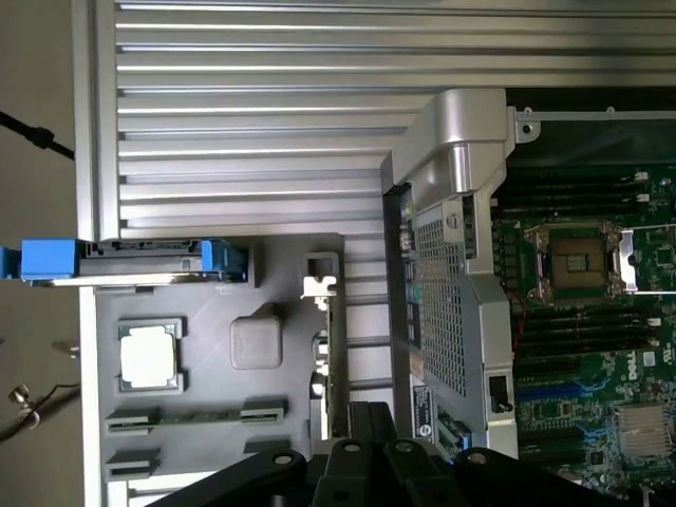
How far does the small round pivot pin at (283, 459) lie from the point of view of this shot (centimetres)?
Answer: Around 10.1 centimetres.
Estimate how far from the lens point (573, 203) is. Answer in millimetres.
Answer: Around 386 millimetres.
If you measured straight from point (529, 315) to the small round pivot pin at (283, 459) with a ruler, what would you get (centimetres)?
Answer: Around 33.6 centimetres.
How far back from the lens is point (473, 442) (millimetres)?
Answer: Around 237 millimetres.
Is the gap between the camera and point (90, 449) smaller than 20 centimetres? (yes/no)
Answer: No.
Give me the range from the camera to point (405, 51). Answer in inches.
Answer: Around 15.7 inches.
